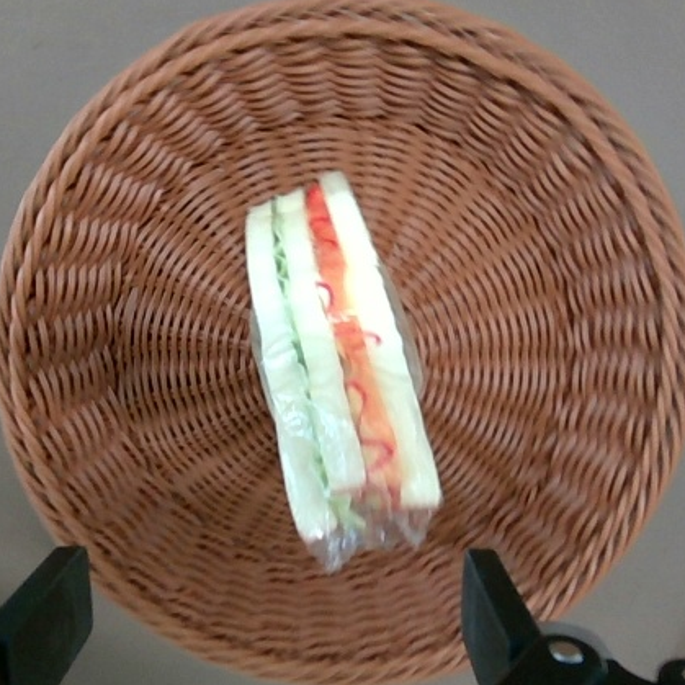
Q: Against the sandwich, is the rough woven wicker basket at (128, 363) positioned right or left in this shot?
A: Left
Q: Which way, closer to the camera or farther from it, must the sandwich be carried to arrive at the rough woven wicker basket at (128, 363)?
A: Farther
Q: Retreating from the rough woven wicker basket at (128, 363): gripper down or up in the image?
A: Down
